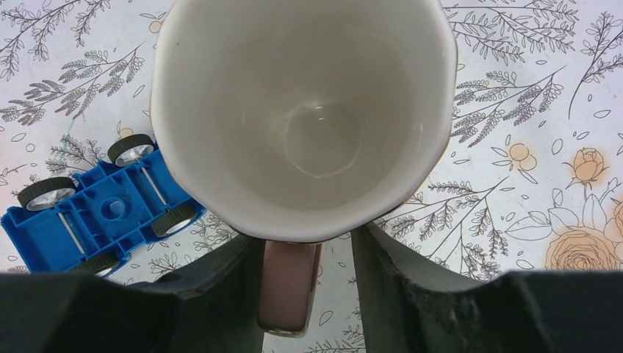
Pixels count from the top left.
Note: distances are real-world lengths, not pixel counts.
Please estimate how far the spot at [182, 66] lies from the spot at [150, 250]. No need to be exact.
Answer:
Approximately 0.15 m
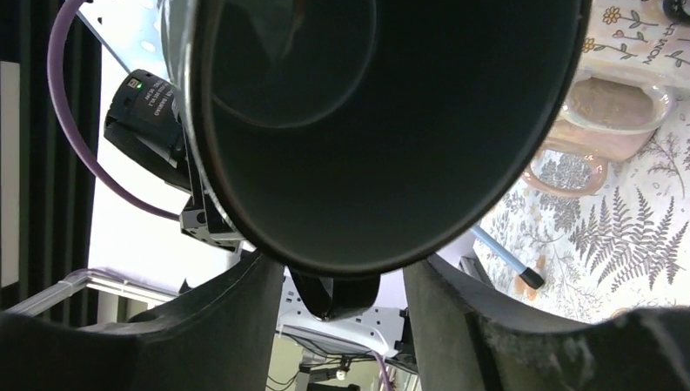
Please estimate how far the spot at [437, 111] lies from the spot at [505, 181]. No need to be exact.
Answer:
Approximately 0.03 m
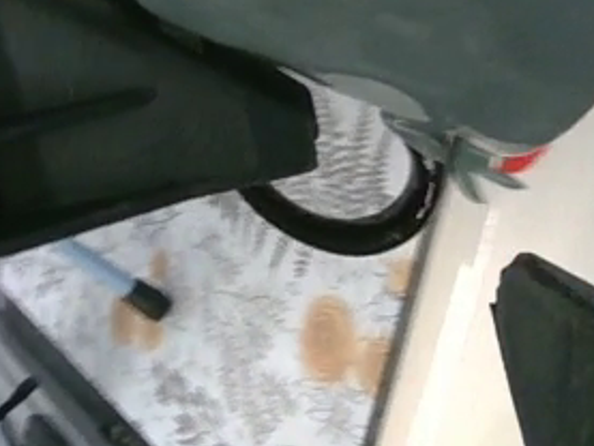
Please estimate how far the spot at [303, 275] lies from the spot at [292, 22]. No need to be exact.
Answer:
Approximately 0.30 m
